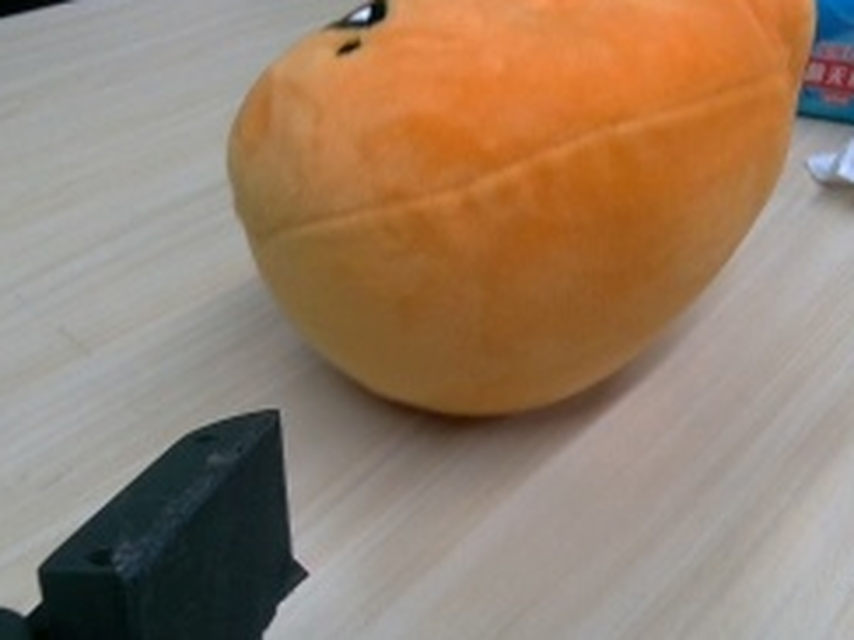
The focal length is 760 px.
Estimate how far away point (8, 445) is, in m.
0.208
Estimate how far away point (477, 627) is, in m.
0.177
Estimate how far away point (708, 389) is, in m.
0.235
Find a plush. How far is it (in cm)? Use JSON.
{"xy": [512, 183], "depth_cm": 15.3}
